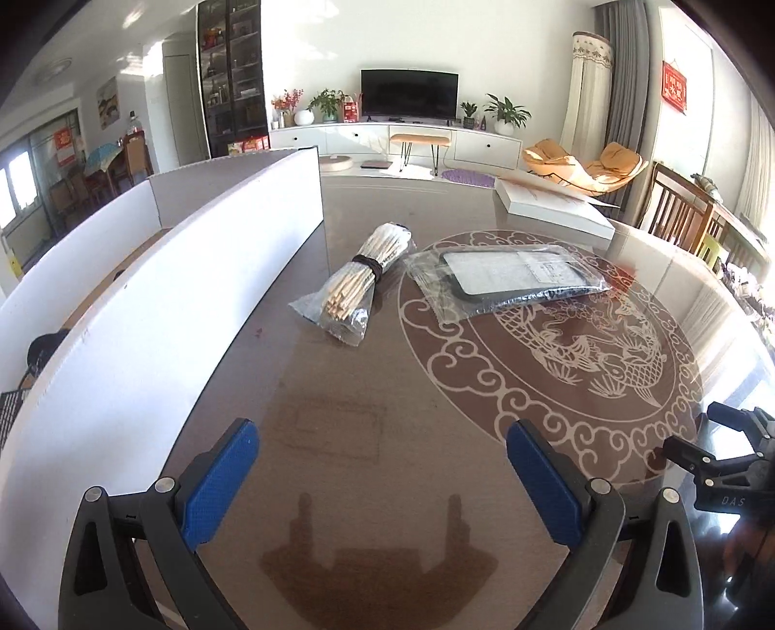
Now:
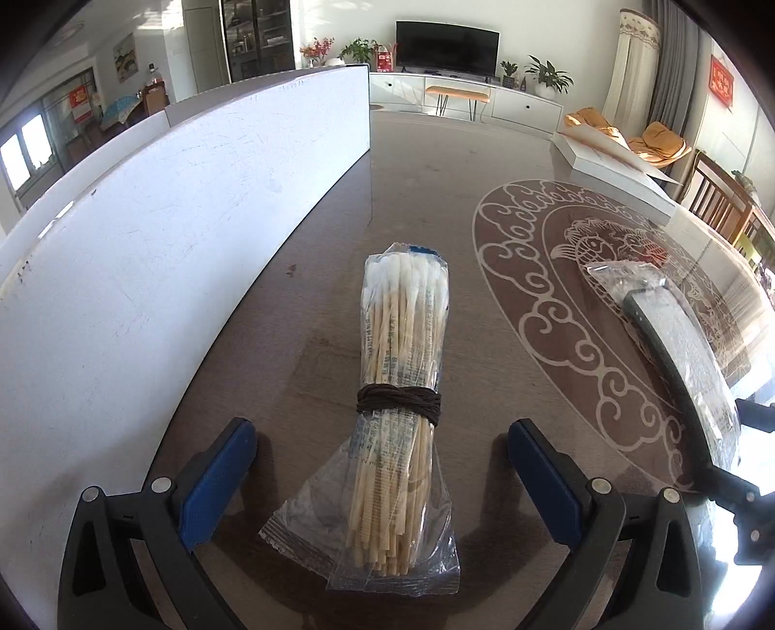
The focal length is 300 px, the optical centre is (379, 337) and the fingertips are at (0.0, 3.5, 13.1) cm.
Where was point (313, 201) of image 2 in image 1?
[275, 274]
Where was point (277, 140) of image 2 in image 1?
[242, 231]
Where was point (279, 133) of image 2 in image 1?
[244, 226]
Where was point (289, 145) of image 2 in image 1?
[252, 233]
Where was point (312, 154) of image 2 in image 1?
[271, 237]
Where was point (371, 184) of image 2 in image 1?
[321, 255]
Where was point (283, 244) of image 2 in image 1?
[252, 311]
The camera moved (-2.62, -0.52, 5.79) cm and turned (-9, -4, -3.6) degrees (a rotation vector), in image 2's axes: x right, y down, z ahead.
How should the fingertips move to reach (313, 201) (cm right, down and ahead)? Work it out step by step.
In image 1: (275, 274)
Lens distortion: too large to triangulate
Estimated depth ≈ 20.9 cm
Right of the camera ≈ -5.0 cm
Down from the camera ≈ -10.4 cm
From the fingertips = (right, down, depth) - fingertips = (-5.0, -10.4, 20.9) - (0.0, 3.5, 13.1) = (-5.0, -13.9, 7.8) cm
Is that point where the fingertips would close? no
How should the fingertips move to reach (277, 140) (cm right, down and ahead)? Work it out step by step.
In image 1: (242, 231)
Lens distortion: too large to triangulate
Estimated depth ≈ 14.0 cm
Right of the camera ≈ -6.0 cm
Down from the camera ≈ -11.5 cm
From the fingertips = (right, down, depth) - fingertips = (-6.0, -11.5, 14.0) - (0.0, 3.5, 13.1) = (-6.0, -15.0, 0.9) cm
Is that point where the fingertips would close? no
